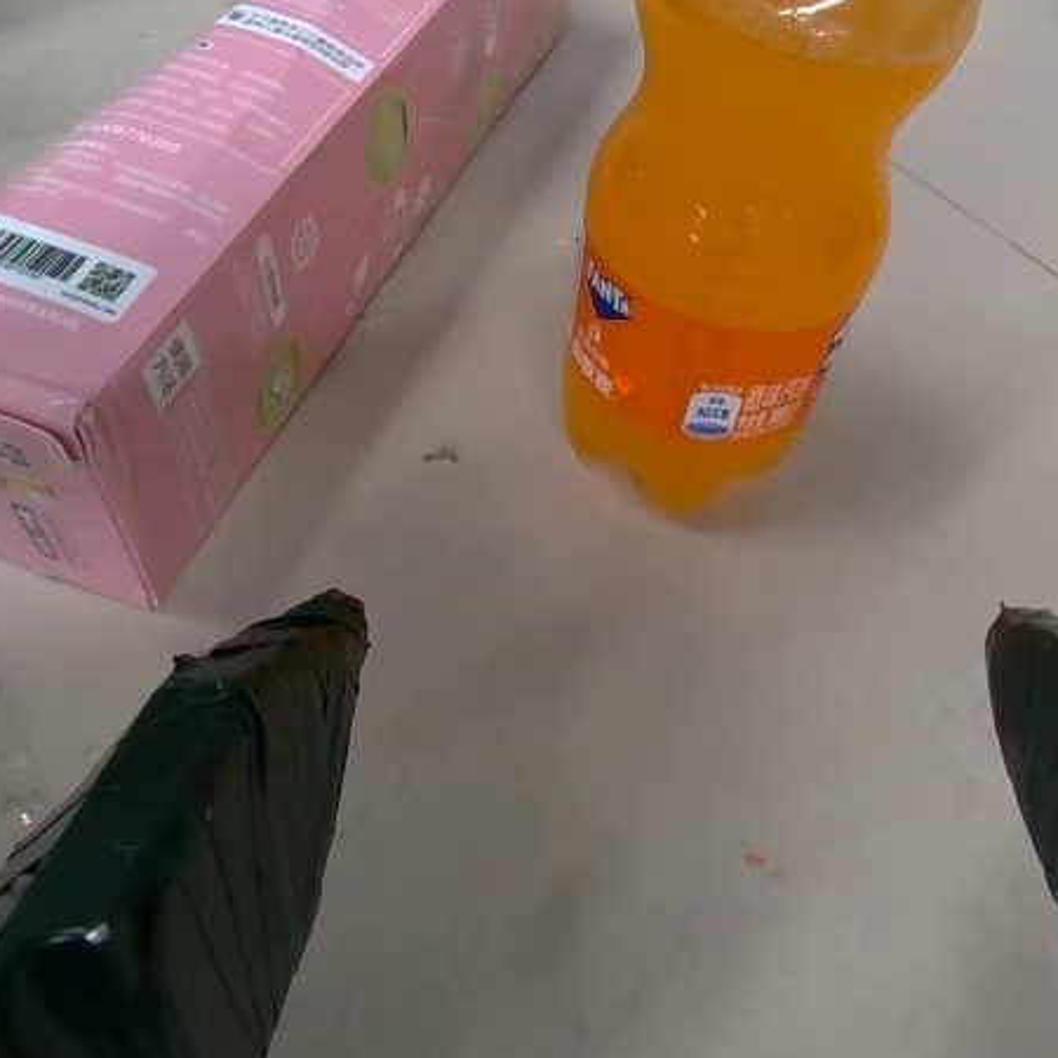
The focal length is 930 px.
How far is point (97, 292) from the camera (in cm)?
14.7
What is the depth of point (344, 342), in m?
0.225
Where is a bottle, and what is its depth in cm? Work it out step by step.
Location: (746, 252)
Edge pixels: (594, 161), (875, 274)
Size in the image = sqrt((875 - 594)^2 + (274 - 161)^2) = 303 px
True size ≈ 5.5 cm
Depth = focal length * true size / size in the image = 930 * 5.5 / 303 = 16.9 cm
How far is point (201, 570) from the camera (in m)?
0.185
